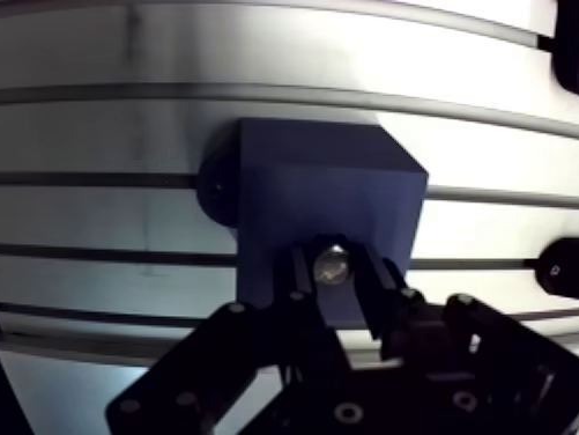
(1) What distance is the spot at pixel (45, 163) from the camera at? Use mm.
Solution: 222 millimeters.
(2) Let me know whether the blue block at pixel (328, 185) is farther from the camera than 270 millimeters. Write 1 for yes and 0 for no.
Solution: 0
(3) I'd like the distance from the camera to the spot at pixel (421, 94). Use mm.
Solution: 225 millimeters.
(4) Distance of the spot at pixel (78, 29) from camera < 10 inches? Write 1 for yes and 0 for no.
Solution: 1
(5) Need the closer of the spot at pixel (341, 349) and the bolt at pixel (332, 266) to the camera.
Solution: The spot at pixel (341, 349).
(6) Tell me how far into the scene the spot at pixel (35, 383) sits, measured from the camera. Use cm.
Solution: 28.2 centimeters.
